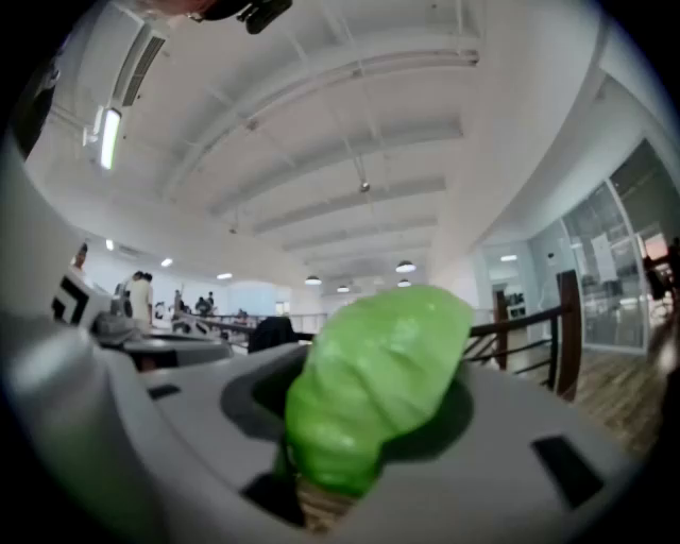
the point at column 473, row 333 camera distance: 85.2 centimeters.
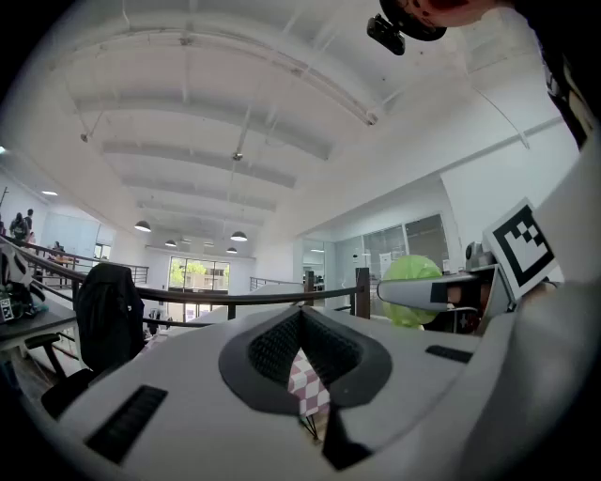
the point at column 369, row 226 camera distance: 359.9 centimeters.
